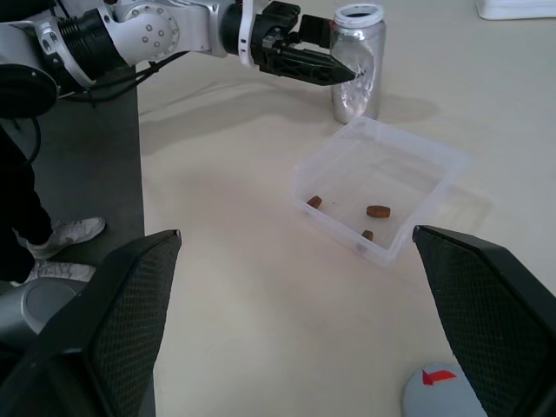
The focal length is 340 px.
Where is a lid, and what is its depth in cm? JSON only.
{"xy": [363, 15], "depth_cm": 31.2}
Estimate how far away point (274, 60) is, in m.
0.322
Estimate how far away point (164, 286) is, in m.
0.089
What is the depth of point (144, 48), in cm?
32.5
